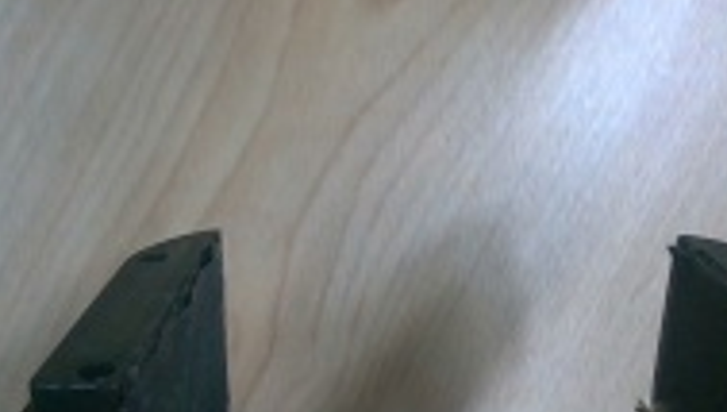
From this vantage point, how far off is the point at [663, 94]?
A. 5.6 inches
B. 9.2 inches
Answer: A
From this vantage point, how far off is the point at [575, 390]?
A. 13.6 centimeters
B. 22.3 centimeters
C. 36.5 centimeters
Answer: A
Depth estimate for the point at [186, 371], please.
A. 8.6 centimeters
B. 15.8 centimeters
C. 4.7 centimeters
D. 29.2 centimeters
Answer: A
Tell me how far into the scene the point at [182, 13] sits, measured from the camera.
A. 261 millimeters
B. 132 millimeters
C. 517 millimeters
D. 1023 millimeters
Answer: B
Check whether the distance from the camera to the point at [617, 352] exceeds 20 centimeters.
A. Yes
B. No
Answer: B
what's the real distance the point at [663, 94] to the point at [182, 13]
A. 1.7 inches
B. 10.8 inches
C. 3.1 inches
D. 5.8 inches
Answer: C
